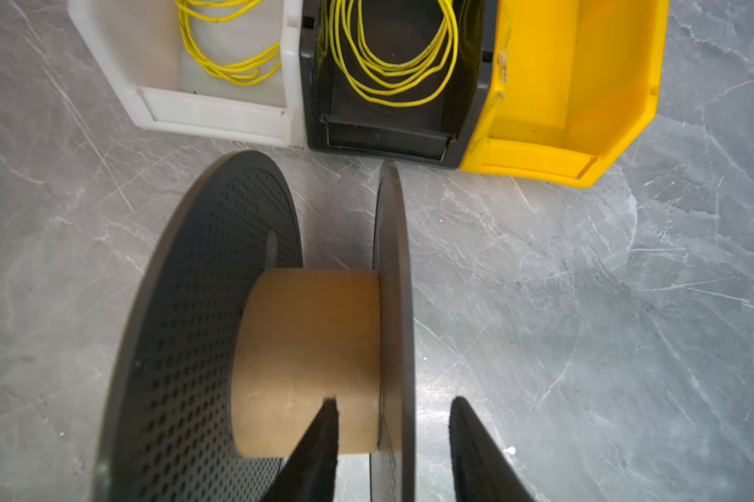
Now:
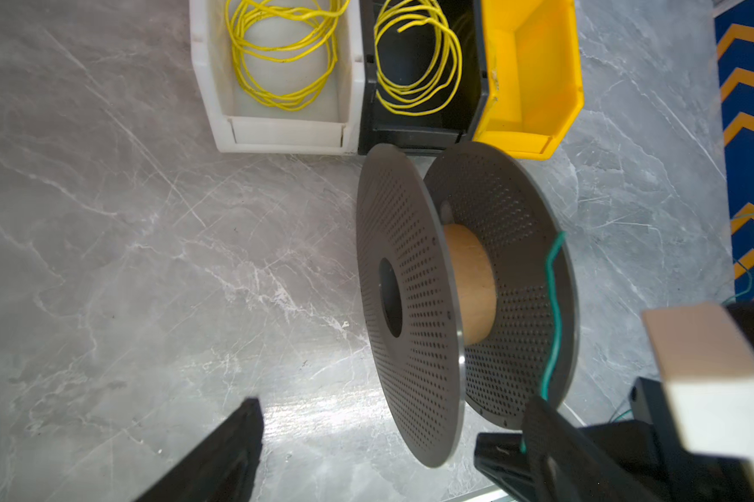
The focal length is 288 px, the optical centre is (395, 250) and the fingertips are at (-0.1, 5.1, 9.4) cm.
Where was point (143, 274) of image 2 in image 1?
[63, 251]
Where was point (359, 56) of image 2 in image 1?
[294, 19]
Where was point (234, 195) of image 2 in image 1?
[167, 179]
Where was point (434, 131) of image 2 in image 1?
[413, 131]
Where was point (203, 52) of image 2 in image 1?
[83, 3]
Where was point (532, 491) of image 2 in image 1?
out of view
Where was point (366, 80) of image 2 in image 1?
[300, 52]
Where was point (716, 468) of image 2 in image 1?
out of view
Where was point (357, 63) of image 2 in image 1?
[290, 28]
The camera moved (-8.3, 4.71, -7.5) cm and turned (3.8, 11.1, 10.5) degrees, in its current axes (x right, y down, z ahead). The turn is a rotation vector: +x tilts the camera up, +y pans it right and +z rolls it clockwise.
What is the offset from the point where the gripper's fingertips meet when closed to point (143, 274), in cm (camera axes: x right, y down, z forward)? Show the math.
Same point in image 1: (63, 251)
Lens distortion: small
Without the rotation = (63, 251) rotated by (-3.8, -11.1, -10.5) degrees = (-102, 360)
Shift in x = -102 - 143 = -245 px
Pixels from centre = -102 - 395 = -497 px
Depth = (focal length · move right - pixels from centre · move ahead) / shift = (288 · (-8.3) - (-497) · (-7.5)) / (-245) = (-2390.4 - 3727.5) / (-245) = -6117.9 / (-245) = 25.0 cm
Right of the camera = (x - centre x) · depth / focal length = (143 - 395) · 25.0 / 288 = -21.9 cm
Down from the camera = (y - centre y) · depth / focal length = (274 - 250) · 25.0 / 288 = 2.1 cm
From the fingertips = (right, down, depth) - fingertips = (-21.9, 2.1, 25.0) - (-0.1, 5.1, 9.4) = (-21.8, -3.0, 15.6) cm
Would the fingertips close on that exact spot? no
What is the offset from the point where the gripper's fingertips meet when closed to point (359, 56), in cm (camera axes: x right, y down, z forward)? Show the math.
Same point in image 1: (294, 19)
Lens distortion: small
Without the rotation = (294, 19) rotated by (-3.8, -11.1, -10.5) degrees = (190, 55)
Shift in x = 190 - 359 = -169 px
Pixels from centre = 190 - 395 = -205 px
Depth = (focal length · move right - pixels from centre · move ahead) / shift = (288 · (-8.3) - (-205) · (-7.5)) / (-169) = (-2390.4 - 1537.5) / (-169) = -3927.9 / (-169) = 23.2 cm
Right of the camera ≈ -2.9 cm
Down from the camera ≈ -14.5 cm
From the fingertips = (right, down, depth) - fingertips = (-2.9, -14.5, 23.2) - (-0.1, 5.1, 9.4) = (-2.8, -19.6, 13.8) cm
Would the fingertips close on that exact spot? no
